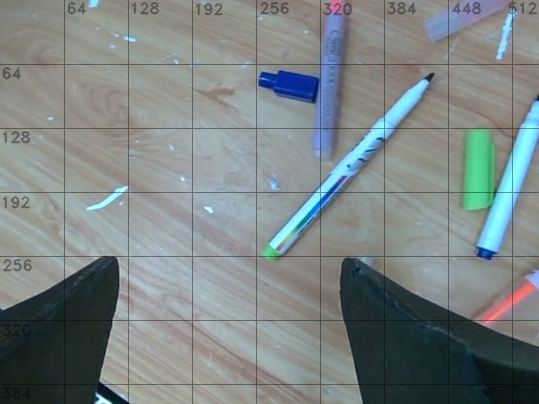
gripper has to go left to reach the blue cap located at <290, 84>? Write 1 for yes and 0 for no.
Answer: 0
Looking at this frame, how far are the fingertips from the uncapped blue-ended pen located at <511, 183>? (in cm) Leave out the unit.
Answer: 16.6
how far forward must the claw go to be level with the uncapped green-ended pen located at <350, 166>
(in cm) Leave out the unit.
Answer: 9.4
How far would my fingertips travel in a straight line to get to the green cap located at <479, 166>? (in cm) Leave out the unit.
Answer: 15.8
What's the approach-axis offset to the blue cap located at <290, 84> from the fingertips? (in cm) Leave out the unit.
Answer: 13.5
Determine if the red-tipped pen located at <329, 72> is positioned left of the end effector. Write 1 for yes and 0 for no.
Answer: 0
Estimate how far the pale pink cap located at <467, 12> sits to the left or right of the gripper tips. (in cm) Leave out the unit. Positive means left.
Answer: -12.8
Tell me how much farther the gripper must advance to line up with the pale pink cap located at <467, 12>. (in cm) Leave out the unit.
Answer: 14.5
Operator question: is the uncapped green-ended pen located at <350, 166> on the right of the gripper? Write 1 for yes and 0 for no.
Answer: 1
